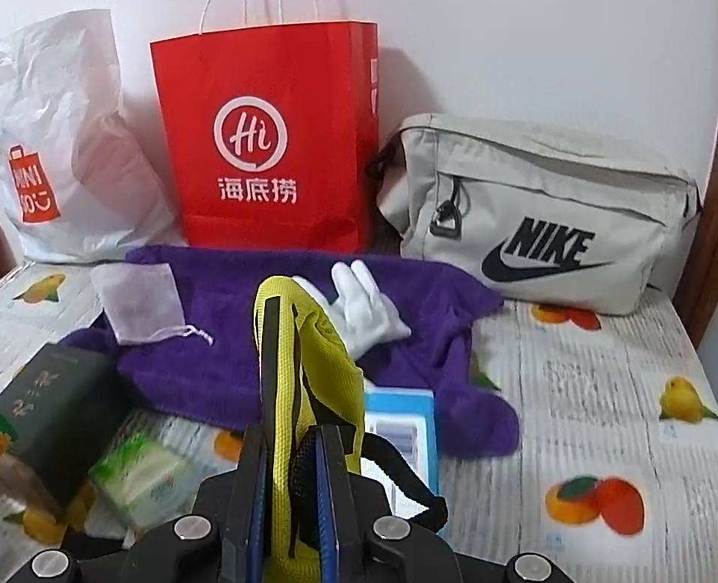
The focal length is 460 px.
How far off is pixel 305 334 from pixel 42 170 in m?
0.476

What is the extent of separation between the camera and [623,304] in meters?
0.465

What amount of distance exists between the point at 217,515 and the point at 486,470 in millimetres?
273

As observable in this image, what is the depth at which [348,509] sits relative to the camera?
0.086 m

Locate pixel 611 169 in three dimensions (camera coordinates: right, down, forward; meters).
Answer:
(0.270, -0.130, 0.422)

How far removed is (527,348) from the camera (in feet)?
1.398

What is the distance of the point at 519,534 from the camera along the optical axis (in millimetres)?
264

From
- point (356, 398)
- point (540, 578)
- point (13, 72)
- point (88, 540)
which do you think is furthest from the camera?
point (13, 72)

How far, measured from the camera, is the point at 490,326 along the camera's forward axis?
452mm

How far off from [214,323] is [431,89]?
0.379 m

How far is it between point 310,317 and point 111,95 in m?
0.475

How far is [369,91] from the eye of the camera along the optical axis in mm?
478

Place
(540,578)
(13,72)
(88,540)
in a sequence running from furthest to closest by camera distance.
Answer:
(13,72)
(88,540)
(540,578)

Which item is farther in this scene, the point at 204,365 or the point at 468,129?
the point at 468,129

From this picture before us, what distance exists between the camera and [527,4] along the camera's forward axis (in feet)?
1.479

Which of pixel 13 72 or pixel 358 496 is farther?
pixel 13 72

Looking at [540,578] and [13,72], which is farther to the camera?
[13,72]

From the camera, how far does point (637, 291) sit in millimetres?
460

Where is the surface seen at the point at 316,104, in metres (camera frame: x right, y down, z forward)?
(-0.039, -0.190, 0.437)

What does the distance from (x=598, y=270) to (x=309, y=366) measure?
1.339 feet

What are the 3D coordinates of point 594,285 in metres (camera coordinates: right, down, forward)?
(0.257, -0.010, 0.453)

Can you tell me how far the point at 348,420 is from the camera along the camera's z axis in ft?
0.506

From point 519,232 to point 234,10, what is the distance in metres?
0.440
